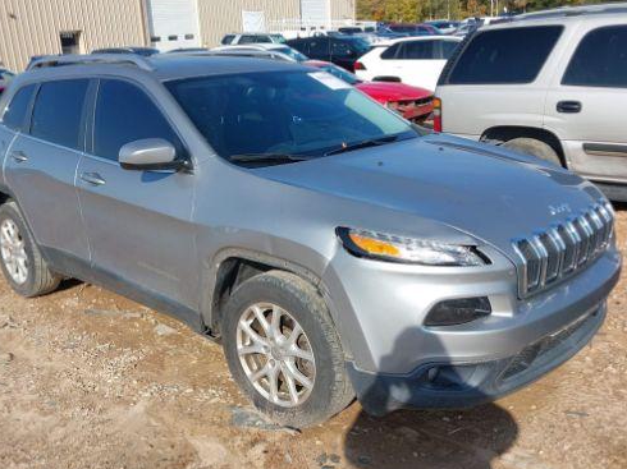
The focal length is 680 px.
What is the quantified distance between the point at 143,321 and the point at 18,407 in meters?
1.21

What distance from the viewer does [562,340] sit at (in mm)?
3237

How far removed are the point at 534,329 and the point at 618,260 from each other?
97 cm

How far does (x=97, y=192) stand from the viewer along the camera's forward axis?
409 centimetres

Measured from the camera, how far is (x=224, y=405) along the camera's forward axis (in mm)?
3665

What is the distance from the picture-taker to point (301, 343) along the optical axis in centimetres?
320

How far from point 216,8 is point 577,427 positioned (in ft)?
114

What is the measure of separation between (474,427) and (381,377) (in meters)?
0.82

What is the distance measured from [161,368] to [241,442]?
100 cm

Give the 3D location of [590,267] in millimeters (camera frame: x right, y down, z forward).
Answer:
(1339, 163, 3357)

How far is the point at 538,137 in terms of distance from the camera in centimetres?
657

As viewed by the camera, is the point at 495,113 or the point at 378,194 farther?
the point at 495,113

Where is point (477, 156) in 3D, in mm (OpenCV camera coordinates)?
(909, -431, 3836)

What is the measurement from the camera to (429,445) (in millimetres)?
3269

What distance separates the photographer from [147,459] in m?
3.23

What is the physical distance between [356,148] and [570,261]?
1.32m

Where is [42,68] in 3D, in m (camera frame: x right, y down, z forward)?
(-2.00, -1.23, 4.97)

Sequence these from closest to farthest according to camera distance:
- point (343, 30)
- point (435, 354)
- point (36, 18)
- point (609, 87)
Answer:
point (435, 354) → point (609, 87) → point (36, 18) → point (343, 30)

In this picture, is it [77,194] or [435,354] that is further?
[77,194]

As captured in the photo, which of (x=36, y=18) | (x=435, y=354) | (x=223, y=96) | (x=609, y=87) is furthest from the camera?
(x=36, y=18)

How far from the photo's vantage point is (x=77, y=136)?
437 cm

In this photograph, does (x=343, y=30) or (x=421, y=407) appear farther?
(x=343, y=30)

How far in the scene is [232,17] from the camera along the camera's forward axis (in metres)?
35.8
